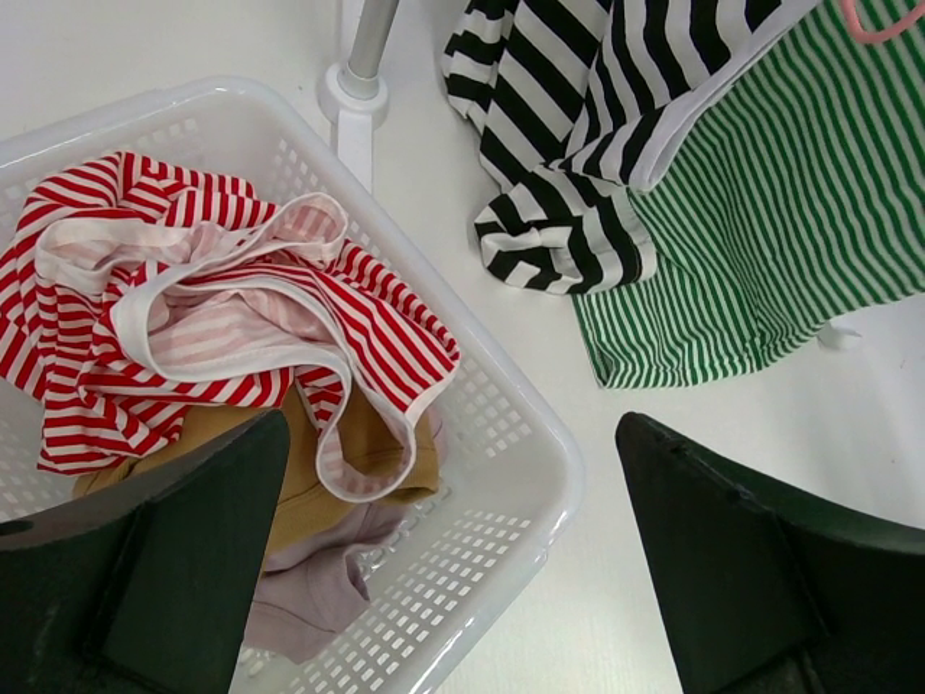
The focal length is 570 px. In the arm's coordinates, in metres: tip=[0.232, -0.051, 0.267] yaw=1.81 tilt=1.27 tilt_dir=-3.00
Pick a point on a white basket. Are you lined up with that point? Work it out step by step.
White basket: pixel (470, 545)
Spot straight below the gripper: (367, 498)
Error right in the image ~ 0.073 m
Error up in the image ~ -0.017 m
Image right, in the arm's axes = (cos(yaw), sin(yaw)) = (cos(1.81), sin(1.81)) = (-0.237, 0.972)
Image up, in the arm's axes = (-sin(yaw), cos(yaw)) = (-0.972, -0.237)
Move = error right * image right + error up * image up = 0.073 * (-0.237, 0.972) + (-0.017) * (-0.972, -0.237) = (-0.001, 0.075) m
Goal = tip + move = (0.232, -0.051) + (-0.001, 0.075) = (0.231, 0.024) m
Length of the move = sqrt((-0.001)**2 + 0.075**2) = 0.075 m
Lined up (within 0.02 m)? 0.075 >= 0.02, so no
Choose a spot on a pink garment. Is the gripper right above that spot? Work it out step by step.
Pink garment: pixel (310, 596)
Spot straight below the gripper: (367, 498)
Error right in the image ~ -0.017 m
Error up in the image ~ -0.046 m
Image right, in the arm's axes = (cos(yaw), sin(yaw)) = (cos(1.81), sin(1.81)) = (-0.237, 0.972)
Image up, in the arm's axes = (-sin(yaw), cos(yaw)) = (-0.972, -0.237)
Move = error right * image right + error up * image up = -0.017 * (-0.237, 0.972) + (-0.046) * (-0.972, -0.237) = (0.049, -0.006) m
Goal = tip + move = (0.232, -0.051) + (0.049, -0.006) = (0.281, -0.057) m
Length of the move = sqrt(0.049**2 + (-0.006)**2) = 0.049 m
Lined up (within 0.02 m)? 0.049 >= 0.02, so no
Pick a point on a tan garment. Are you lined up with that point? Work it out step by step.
Tan garment: pixel (310, 509)
Spot straight below the gripper: (367, 498)
Error right in the image ~ -0.026 m
Error up in the image ~ -0.005 m
Image right, in the arm's axes = (cos(yaw), sin(yaw)) = (cos(1.81), sin(1.81)) = (-0.237, 0.972)
Image up, in the arm's axes = (-sin(yaw), cos(yaw)) = (-0.972, -0.237)
Move = error right * image right + error up * image up = -0.026 * (-0.237, 0.972) + (-0.005) * (-0.972, -0.237) = (0.011, -0.024) m
Goal = tip + move = (0.232, -0.051) + (0.011, -0.024) = (0.243, -0.075) m
Length of the move = sqrt(0.011**2 + (-0.024)**2) = 0.026 m
Lined up (within 0.02 m)? 0.026 >= 0.02, so no
